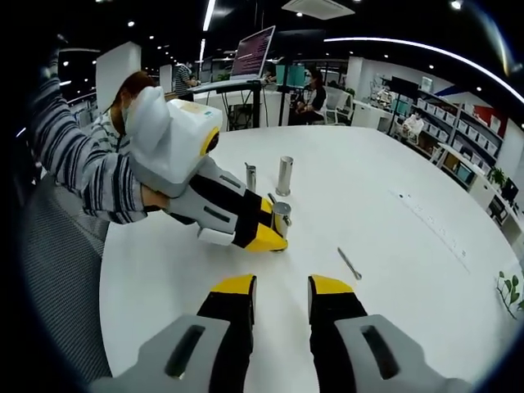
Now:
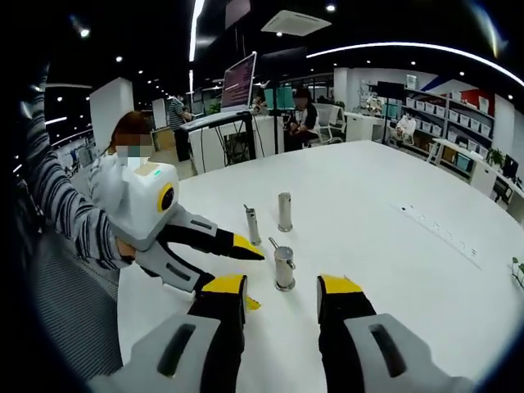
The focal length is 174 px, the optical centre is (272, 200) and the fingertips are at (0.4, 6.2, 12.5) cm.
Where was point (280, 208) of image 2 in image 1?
[281, 171]
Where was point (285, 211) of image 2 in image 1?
[285, 175]
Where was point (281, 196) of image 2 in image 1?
[283, 159]
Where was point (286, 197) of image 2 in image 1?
[289, 161]
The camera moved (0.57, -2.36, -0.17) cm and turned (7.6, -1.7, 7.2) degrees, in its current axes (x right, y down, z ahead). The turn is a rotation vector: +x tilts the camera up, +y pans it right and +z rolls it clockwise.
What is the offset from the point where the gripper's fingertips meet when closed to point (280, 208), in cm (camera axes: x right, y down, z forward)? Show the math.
Match in image 1: (281, 171)
Lens distortion: small
Corrected for the turn = (281, 171) rotated by (-7.6, 1.7, -7.2) degrees = (284, 193)
Shift in y = 193 - 208 = -15 px
Pixels from centre = 193 - 200 = -7 px
Depth = (focal length * move down - pixels from centre * move ahead) / shift = (174 * (-2.36) - (-7) * (-0.17)) / (-15) = (-410.64 - 1.19) / (-15) = -411.83 / (-15) = 27.5 cm
Right of the camera = (x - centre x) * depth / focal length = (280 - 272) * 27.5 / 174 = 1.3 cm
Down from the camera = (y - centre y) * depth / focal length = (208 - 200) * 27.5 / 174 = 1.3 cm
From the fingertips = (right, down, depth) - fingertips = (1.3, 1.3, 27.5) - (0.4, 6.2, 12.5) = (0.9, -4.9, 15.0) cm
Between the fingers? no
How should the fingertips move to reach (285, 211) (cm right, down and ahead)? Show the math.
Match in image 1: (285, 175)
Lens distortion: small
Corrected for the turn = (285, 175) rotated by (-7.6, 1.7, -7.2) degrees = (288, 196)
Shift in y = 196 - 211 = -15 px
Pixels from centre = 196 - 200 = -4 px
Depth = (focal length * move down - pixels from centre * move ahead) / shift = (174 * (-2.36) - (-4) * (-0.17)) / (-15) = (-410.64 - 0.68) / (-15) = -411.32 / (-15) = 27.4 cm
Right of the camera = (x - centre x) * depth / focal length = (285 - 272) * 27.4 / 174 = 2.0 cm
Down from the camera = (y - centre y) * depth / focal length = (211 - 200) * 27.4 / 174 = 1.7 cm
From the fingertips = (right, down, depth) - fingertips = (2.0, 1.7, 27.4) - (0.4, 6.2, 12.5) = (1.6, -4.5, 14.9) cm
Between the fingers? no
